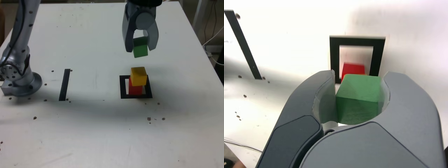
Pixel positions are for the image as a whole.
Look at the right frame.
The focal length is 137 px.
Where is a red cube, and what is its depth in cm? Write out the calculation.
Pixel: (353, 68)
Edges: (342, 71), (364, 74)
Apparent size = √((364 − 342)² + (74 − 71)²) = 22 px
True size ≈ 4.0 cm
Distance = focal length × true size ÷ apparent size = 137 × 4.0 ÷ 22 = 24.9 cm
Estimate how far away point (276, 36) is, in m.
0.257
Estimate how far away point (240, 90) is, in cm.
36.4
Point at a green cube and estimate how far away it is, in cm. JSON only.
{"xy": [359, 99], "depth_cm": 11.1}
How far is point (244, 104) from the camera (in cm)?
39.6
